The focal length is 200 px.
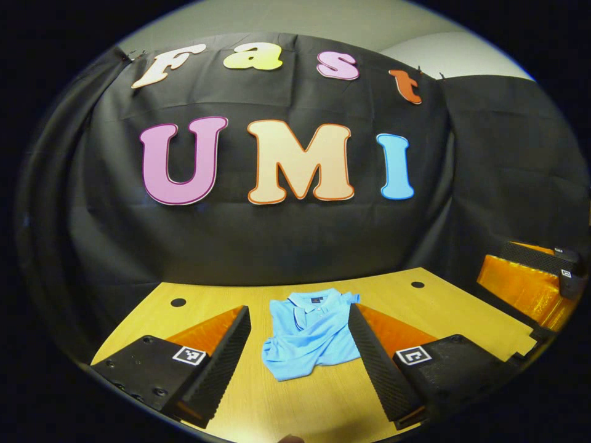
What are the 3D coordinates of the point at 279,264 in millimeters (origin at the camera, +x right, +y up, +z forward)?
(-54, -161, 628)

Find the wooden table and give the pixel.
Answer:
(277, 400)

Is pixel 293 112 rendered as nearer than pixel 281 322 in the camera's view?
No

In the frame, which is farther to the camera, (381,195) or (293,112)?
(381,195)

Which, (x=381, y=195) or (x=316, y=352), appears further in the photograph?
(x=381, y=195)

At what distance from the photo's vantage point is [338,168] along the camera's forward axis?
59.4 centimetres

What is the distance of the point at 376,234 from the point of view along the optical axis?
2.167 ft

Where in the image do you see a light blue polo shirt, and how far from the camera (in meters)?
(311, 336), 0.364 meters

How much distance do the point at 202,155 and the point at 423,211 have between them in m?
0.84

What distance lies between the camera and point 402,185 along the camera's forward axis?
64.0 centimetres

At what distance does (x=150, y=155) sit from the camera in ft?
1.57

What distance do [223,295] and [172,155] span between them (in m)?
0.52

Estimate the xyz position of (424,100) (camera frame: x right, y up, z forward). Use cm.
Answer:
(59.7, 65.4, 60.2)

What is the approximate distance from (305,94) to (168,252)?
773mm

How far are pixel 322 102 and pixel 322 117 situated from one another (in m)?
0.08

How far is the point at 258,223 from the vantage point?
585 millimetres

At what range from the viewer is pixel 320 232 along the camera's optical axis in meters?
0.62

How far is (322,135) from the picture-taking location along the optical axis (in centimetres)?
57.4

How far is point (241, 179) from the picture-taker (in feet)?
1.82
